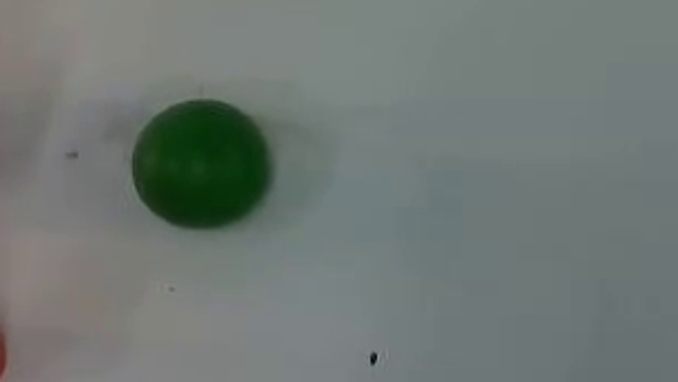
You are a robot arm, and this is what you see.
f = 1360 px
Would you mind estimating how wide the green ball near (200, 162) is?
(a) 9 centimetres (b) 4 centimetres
(b) 4 centimetres
